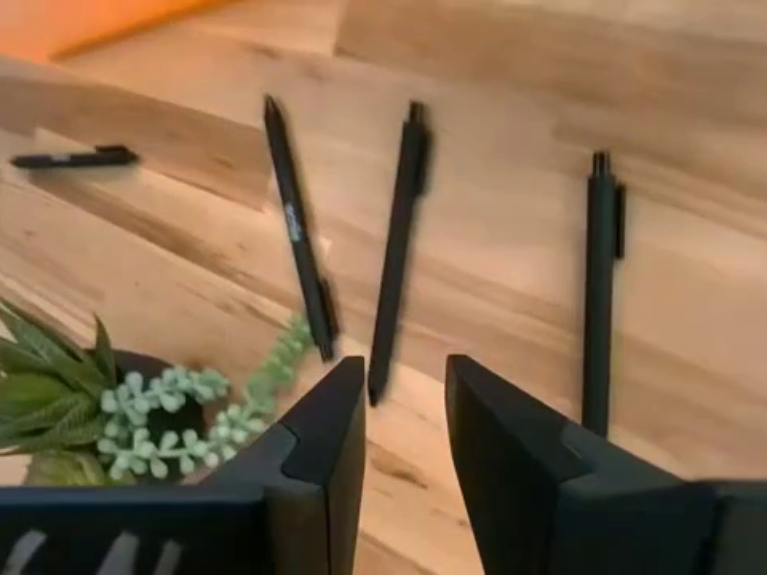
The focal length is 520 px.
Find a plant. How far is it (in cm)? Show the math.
Position in the image: (29, 396)
Endpoints: (11, 454), (39, 319)
Apparent size = sqrt((39 - 11)^2 + (454 - 319)^2) = 138 px
Physical size: about 6.6 cm
Depth = focal length * physical size / apparent size = 520 * 6.6 / 138 = 24.9 cm
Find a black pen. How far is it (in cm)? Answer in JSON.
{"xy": [321, 317], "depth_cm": 26.4}
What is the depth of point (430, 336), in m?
0.24
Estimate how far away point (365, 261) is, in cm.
25.8
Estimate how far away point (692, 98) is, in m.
0.19
